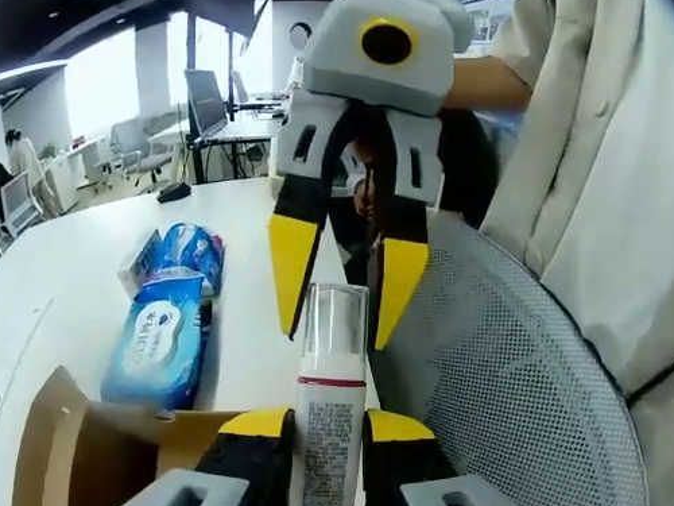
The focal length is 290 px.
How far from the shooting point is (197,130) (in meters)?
0.812

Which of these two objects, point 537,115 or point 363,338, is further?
point 537,115

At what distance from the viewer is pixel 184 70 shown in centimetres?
66.5

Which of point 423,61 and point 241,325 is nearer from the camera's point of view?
point 423,61

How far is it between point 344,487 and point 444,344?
0.206 m

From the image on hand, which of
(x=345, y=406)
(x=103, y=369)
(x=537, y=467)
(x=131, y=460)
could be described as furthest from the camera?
(x=103, y=369)

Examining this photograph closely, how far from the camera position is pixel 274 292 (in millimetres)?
384

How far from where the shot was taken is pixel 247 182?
0.729m

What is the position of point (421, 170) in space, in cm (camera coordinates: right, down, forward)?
(4.2, -4.2, 13.4)

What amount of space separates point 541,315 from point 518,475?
0.130 m

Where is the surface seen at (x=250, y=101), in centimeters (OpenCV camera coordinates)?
(-57.7, -104.3, 168.1)

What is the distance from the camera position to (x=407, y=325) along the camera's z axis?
1.007ft

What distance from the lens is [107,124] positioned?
284.6 cm

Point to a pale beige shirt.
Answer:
[569,103]

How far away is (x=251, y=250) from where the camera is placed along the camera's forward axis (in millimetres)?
465

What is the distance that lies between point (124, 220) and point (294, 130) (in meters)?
0.676

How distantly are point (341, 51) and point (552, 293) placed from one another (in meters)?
0.220

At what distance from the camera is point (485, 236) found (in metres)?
0.251
